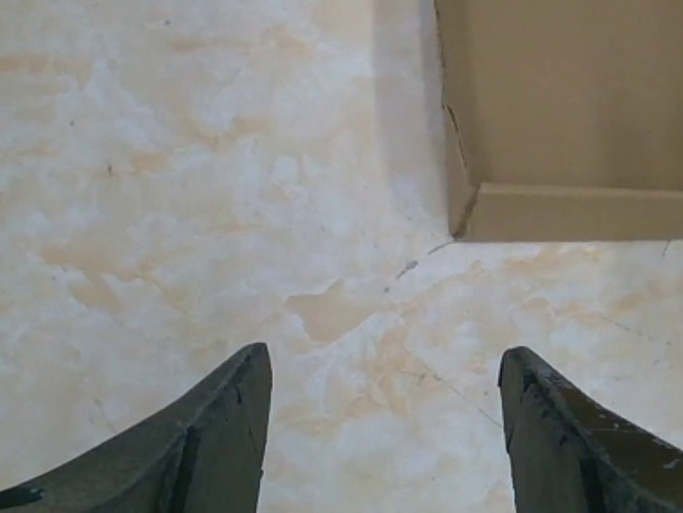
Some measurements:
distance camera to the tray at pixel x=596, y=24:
40 cm
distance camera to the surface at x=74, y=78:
38 cm
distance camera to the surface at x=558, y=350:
34 cm
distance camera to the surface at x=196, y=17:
40 cm
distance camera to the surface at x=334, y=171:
37 cm
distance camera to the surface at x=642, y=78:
39 cm
